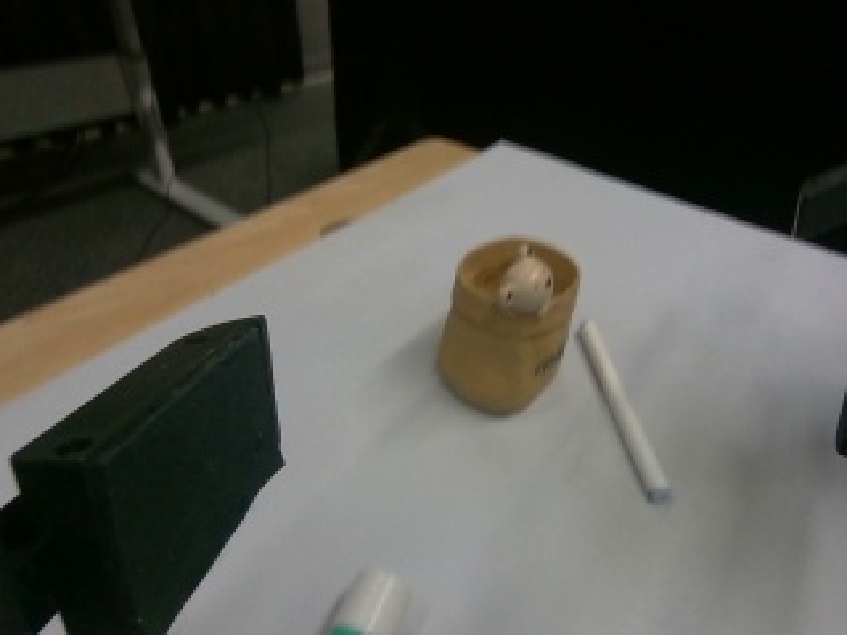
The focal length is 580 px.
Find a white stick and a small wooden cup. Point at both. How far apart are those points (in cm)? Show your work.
White stick: pixel (623, 406), depth ≈ 34.9 cm
Small wooden cup: pixel (509, 329), depth ≈ 31.0 cm
Gap in the image plane ≈ 8.4 cm
Depth gap = 34.9 - 31.0 = 3.9 cm
Straight-line distance = sqrt(gap in the image plane^2 + depth gap^2) = sqrt(8.4^2 + 3.9^2) = 9.3 cm
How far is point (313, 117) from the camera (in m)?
2.293
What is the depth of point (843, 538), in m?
0.305
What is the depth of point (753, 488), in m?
0.324
